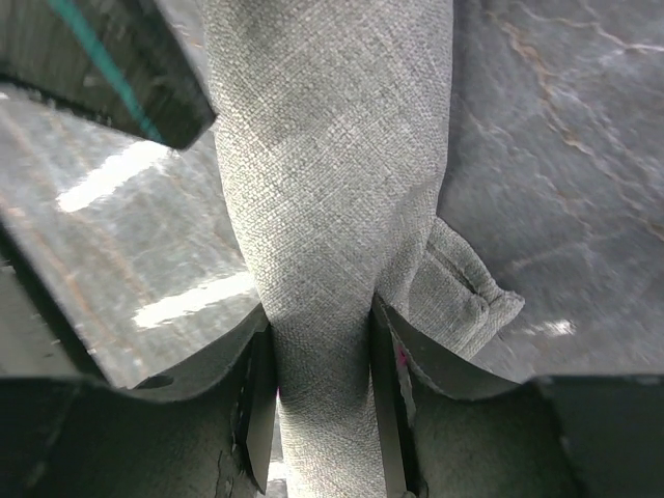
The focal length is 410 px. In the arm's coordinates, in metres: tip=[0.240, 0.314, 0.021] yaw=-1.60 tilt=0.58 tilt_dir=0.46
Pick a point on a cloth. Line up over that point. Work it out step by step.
Cloth: at (330, 88)
Spot straight below the gripper: (324, 306)
Offset right in the picture ≈ 0.012 m
Offset up in the picture ≈ 0.073 m
Picture right, in the arm's axes = (cos(yaw), sin(yaw)) = (cos(-1.60), sin(-1.60)) = (-0.029, -1.000)
Picture up, in the arm's axes = (-sin(yaw), cos(yaw)) = (1.000, -0.029)
Move = offset right * picture right + offset up * picture up = 0.012 * (-0.029, -1.000) + 0.073 * (1.000, -0.029) = (0.073, -0.014) m
Goal = tip + move = (0.240, 0.314) + (0.073, -0.014) = (0.313, 0.300) m
Length of the move = sqrt(0.073^2 + (-0.014)^2) = 0.074 m
Already lined up (within 0.02 m)? 0.074 >= 0.02, so no
